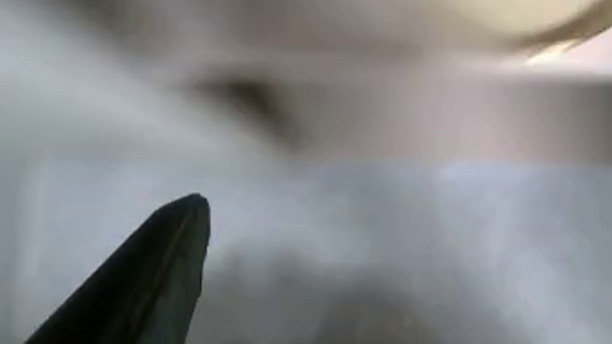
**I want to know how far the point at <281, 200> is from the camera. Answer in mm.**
roughly 783 mm

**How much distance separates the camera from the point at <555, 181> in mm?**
roughly 705 mm

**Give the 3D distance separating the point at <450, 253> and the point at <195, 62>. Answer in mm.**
roughly 489 mm

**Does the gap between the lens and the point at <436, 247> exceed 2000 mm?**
no

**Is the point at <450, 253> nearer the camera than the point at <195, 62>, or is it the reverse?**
the point at <195, 62>

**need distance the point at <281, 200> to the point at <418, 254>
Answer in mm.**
roughly 192 mm

